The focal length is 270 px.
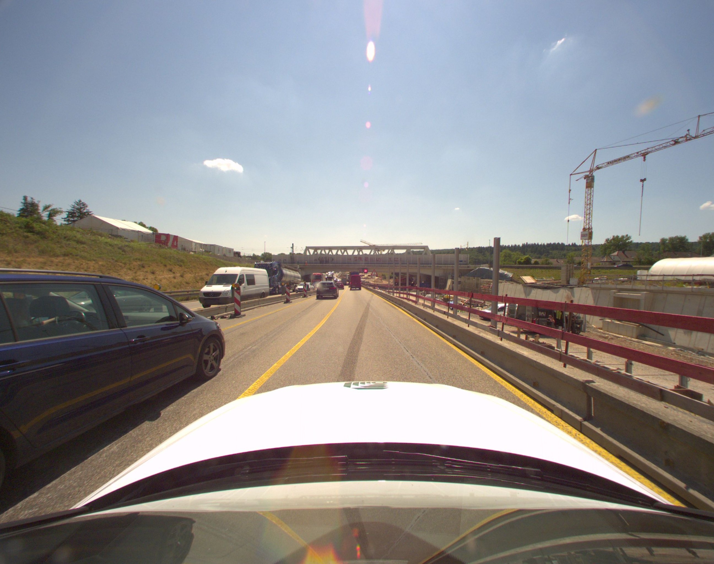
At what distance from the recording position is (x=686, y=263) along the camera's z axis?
159ft

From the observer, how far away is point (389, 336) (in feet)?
24.2

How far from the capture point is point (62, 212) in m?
21.7

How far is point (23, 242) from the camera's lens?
19102mm

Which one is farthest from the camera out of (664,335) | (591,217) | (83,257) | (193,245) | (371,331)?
(193,245)

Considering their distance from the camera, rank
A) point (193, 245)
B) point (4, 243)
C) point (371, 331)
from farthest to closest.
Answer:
point (193, 245) > point (4, 243) > point (371, 331)

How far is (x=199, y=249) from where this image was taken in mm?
56830

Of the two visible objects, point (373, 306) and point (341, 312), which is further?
point (373, 306)

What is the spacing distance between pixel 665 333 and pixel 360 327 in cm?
3117

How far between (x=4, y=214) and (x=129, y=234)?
939 inches

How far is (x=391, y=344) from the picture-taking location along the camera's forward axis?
6.45 metres

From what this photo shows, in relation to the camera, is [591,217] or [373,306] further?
[591,217]

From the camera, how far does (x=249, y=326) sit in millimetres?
9254

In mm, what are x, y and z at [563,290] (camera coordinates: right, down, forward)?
(27074, 1274, 35932)

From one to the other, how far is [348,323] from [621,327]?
3163cm

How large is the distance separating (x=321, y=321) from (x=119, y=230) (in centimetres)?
4728

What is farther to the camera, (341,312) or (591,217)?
(591,217)

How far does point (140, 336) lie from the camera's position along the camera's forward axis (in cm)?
293

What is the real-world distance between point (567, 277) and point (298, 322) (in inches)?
2360

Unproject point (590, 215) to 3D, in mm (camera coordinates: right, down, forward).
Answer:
(42317, -11844, 49464)

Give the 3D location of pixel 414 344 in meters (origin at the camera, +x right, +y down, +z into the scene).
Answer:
(1.25, 1.50, 6.39)

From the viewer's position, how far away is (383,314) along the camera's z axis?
41.0 feet

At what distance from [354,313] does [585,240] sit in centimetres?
5734
